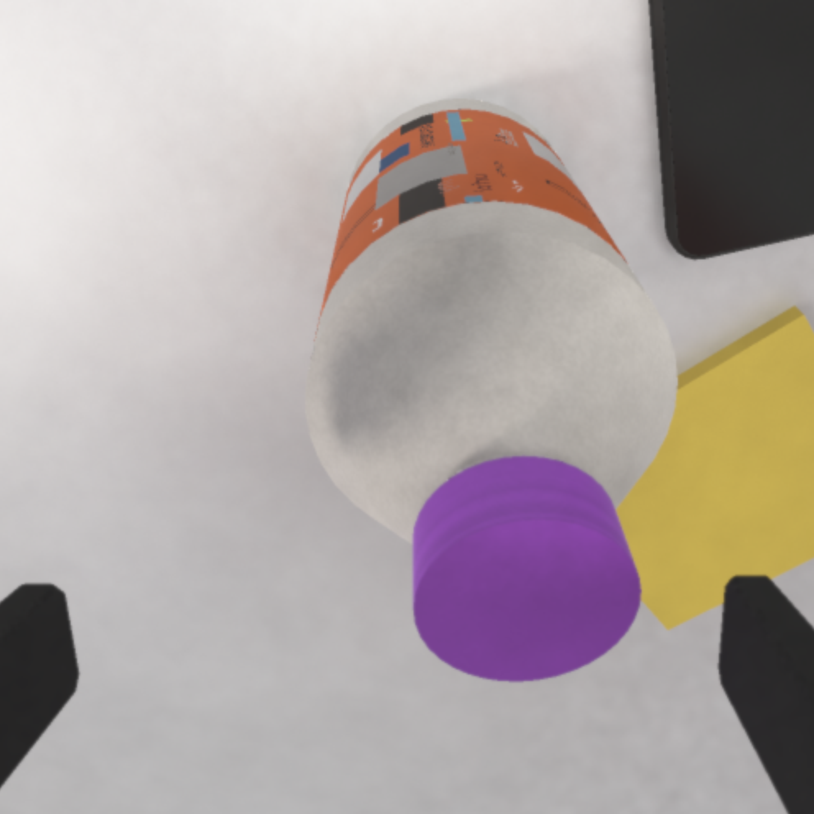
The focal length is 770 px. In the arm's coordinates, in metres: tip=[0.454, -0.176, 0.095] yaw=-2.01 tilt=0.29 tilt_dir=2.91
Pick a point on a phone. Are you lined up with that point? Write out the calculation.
Phone: at (785, 92)
Spot straight below the gripper: (396, 491)
Gap right in the picture ≈ 0.109 m
Gap up in the picture ≈ 0.032 m
Picture right, in the arm's axes = (cos(yaw), sin(yaw)) = (cos(-2.01), sin(-2.01)) = (-0.425, -0.905)
Picture up, in the arm's axes = (-sin(yaw), cos(yaw)) = (0.905, -0.425)
Move = gap right × picture right + gap up × picture up = 0.109 × (-0.425, -0.905) + 0.032 × (0.905, -0.425) = (-0.017, -0.112) m
Goal = tip + move = (0.454, -0.176) + (-0.017, -0.112) = (0.437, -0.288) m
Length of the move = √((-0.017)² + (-0.112)²) = 0.113 m
Lined up (within 0.02 m)? 0.113 ≥ 0.02, so no
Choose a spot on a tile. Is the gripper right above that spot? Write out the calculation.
Tile: at (752, 473)
Spot straight below the gripper: (396, 491)
Gap right in the picture ≈ 0.125 m
Gap up in the picture ≈ -0.101 m (measured parallel to the ground, though from here the point appears above the landing spot)
Picture right, in the arm's axes = (cos(yaw), sin(yaw)) = (cos(-2.01), sin(-2.01)) = (-0.425, -0.905)
Picture up, in the arm's axes = (-sin(yaw), cos(yaw)) = (0.905, -0.425)
Move = gap right × picture right + gap up × picture up = 0.125 × (-0.425, -0.905) + (-0.101) × (0.905, -0.425) = (-0.145, -0.070) m
Goal = tip + move = (0.454, -0.176) + (-0.145, -0.070) = (0.309, -0.246) m
Length of the move = √((-0.145)² + (-0.070)²) = 0.161 m
Lined up (within 0.02 m)? 0.161 ≥ 0.02, so no
